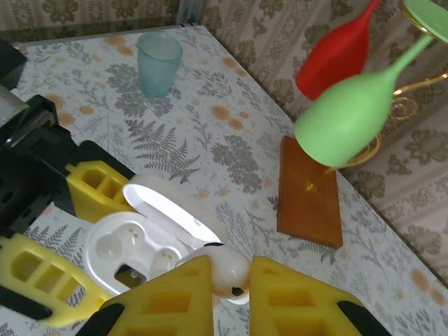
Question: In this photo, which way should my eyes move to go from the small rounded white plastic earbud at (231,267) to the cup, right or left?
a. left b. right
Answer: a. left

Question: Along the camera's left-right direction, which way would the cup have to move to get farther from the small rounded white plastic earbud at (231,267): right or left?
a. right b. left
Answer: b. left

Question: If a point cloud filter discards everything beyond a cutoff distance, which of the cup or the small rounded white plastic earbud at (231,267) could survive while the other is cut?
a. the cup b. the small rounded white plastic earbud
Answer: b. the small rounded white plastic earbud

Question: Would it be correct to say the small rounded white plastic earbud at (231,267) sits farther from the lens than the cup?
a. yes b. no
Answer: b. no

Question: Tearing strips off a print of this image starting at its top, which of the small rounded white plastic earbud at (231,267) or the cup is torn away first?
a. the small rounded white plastic earbud b. the cup
Answer: b. the cup

Question: If rows were numbered upward starting from the bottom edge, which of the cup or the small rounded white plastic earbud at (231,267) would be in a lower-numbered row?
a. the cup b. the small rounded white plastic earbud
Answer: b. the small rounded white plastic earbud

